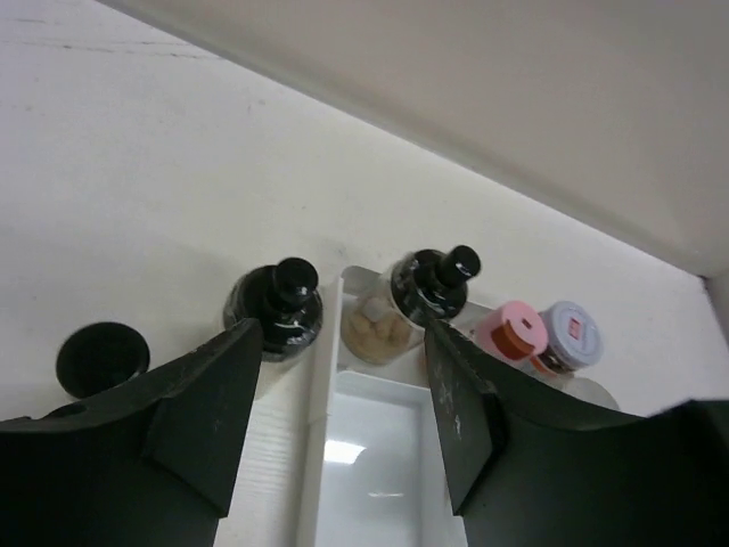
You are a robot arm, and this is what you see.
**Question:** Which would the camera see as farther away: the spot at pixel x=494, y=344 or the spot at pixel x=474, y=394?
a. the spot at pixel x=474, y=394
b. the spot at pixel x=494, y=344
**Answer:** b

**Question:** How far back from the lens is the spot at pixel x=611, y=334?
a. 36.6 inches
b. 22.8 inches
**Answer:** b

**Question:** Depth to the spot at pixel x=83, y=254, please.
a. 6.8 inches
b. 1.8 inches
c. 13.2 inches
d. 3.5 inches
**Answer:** c

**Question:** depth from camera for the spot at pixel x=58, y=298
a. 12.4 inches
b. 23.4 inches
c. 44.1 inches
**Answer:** a

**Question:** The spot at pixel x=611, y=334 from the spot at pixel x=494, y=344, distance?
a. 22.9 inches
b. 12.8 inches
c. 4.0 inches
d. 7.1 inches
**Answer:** b

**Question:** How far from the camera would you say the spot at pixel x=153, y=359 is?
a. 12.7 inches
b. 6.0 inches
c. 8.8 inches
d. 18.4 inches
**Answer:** a

